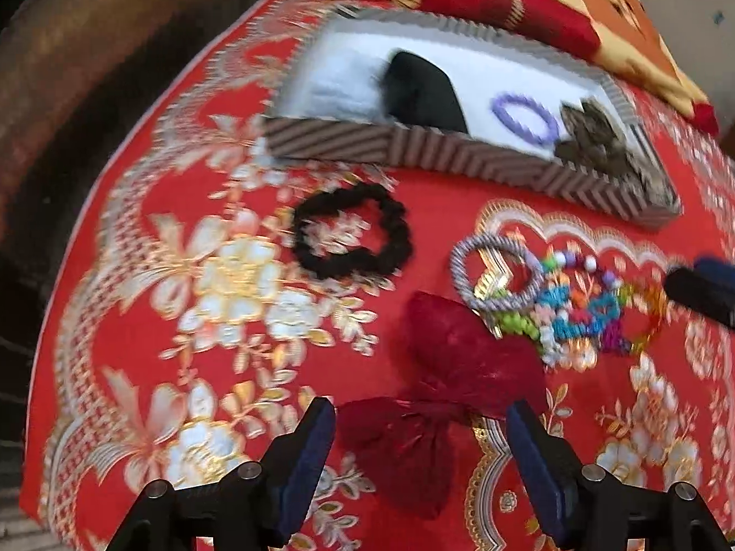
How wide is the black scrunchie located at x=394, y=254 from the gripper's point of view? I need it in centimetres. 6.2 centimetres.
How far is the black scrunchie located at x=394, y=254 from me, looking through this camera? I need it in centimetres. 17.3 centimetres.
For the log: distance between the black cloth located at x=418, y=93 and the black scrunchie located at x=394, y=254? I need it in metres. 0.107 metres.
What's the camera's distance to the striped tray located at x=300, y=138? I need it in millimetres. 173 millimetres.
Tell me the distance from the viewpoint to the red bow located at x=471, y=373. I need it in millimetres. 155 millimetres.
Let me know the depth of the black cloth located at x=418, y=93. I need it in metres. 0.174 metres.
